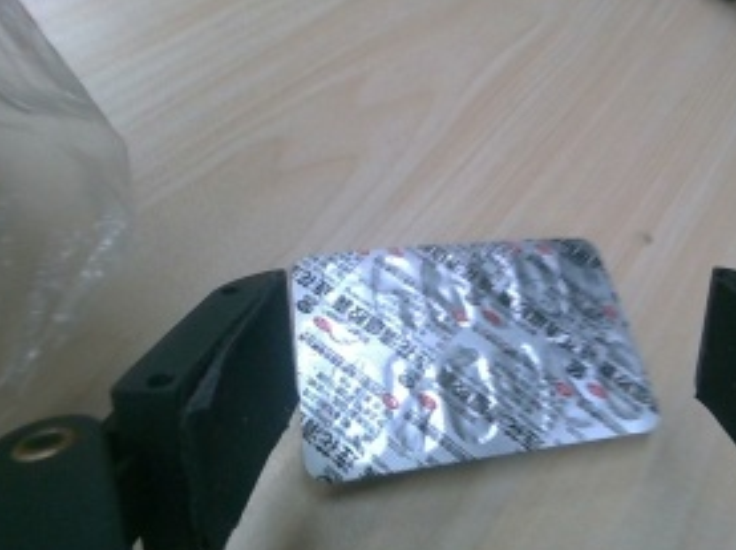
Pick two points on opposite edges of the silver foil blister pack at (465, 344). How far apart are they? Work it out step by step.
True span ≈ 5.4 cm
Edge pixels: (451, 246), (483, 456)
Span in pixels = sqrt((483 - 451)^2 + (456 - 246)^2) = 212 px
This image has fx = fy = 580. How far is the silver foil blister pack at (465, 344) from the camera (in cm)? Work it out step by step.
Depth = focal length * true span / span in pixels = 580 * 5.4 / 212 = 14.8 cm
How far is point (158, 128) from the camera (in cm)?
17.4
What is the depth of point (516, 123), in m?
0.202
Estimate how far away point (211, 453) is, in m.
0.069
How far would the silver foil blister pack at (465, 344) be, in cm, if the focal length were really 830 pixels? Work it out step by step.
Depth = focal length * true span / span in pixels = 830 * 5.4 / 212 = 21.1 cm
